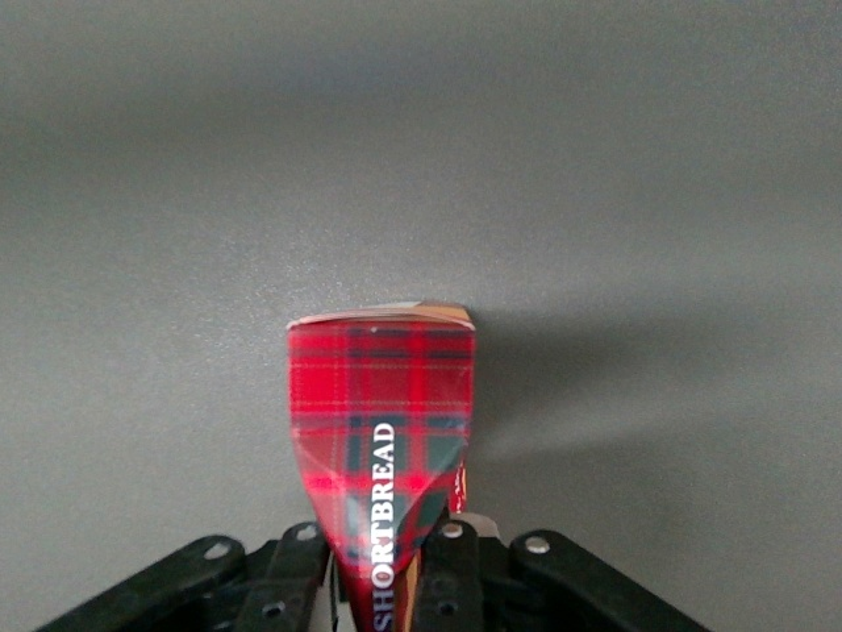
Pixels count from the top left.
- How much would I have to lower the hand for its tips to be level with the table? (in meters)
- 0.051 metres
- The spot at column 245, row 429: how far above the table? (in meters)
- 0.000 metres
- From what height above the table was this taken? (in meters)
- 0.213 metres
